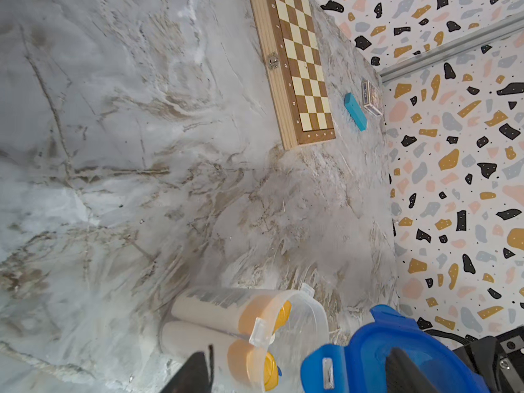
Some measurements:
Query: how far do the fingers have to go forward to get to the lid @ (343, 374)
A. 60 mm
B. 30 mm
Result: B. 30 mm
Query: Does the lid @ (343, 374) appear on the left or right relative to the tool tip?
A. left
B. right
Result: B. right
